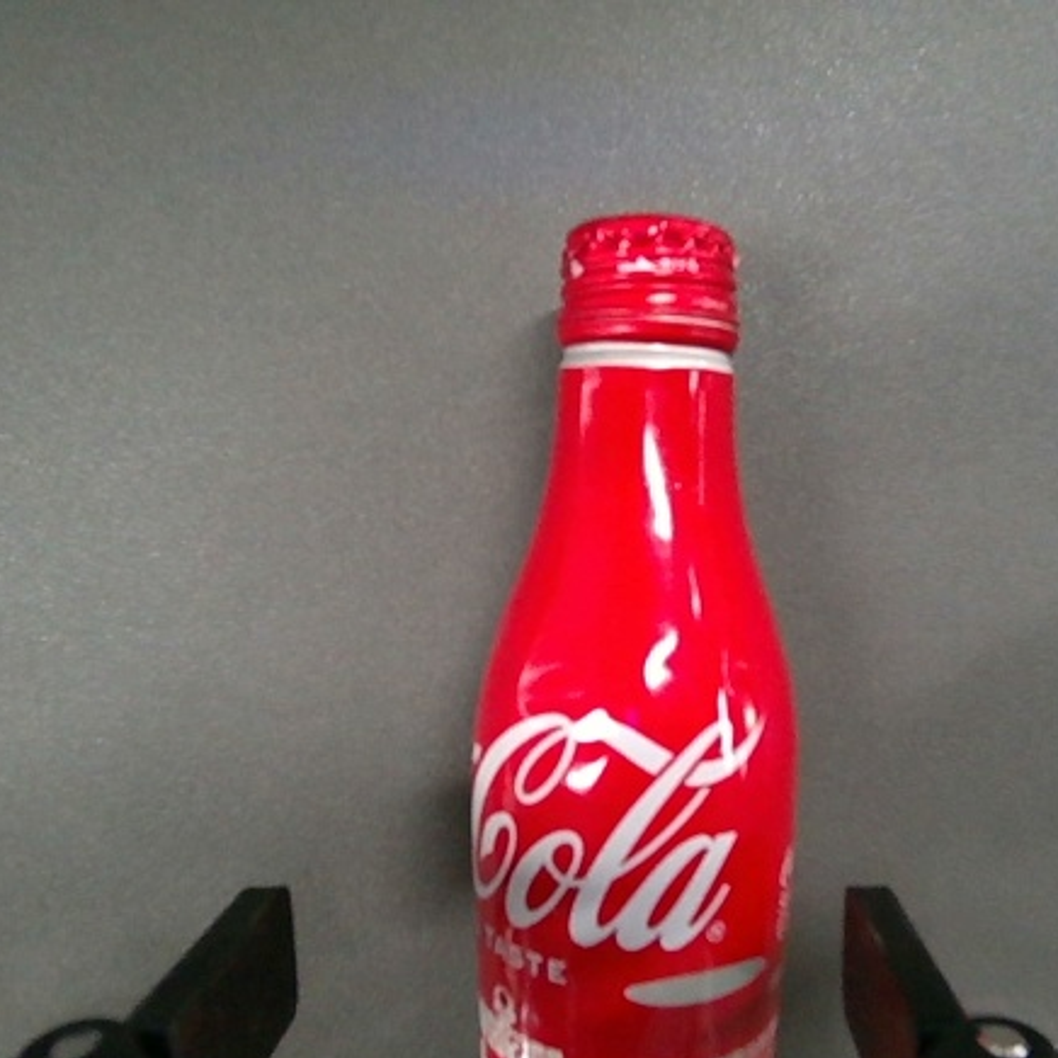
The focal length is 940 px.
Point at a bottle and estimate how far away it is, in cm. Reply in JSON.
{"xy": [636, 721], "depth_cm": 12.7}
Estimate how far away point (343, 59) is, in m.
0.164
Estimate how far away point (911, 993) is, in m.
0.107
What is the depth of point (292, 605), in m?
0.172
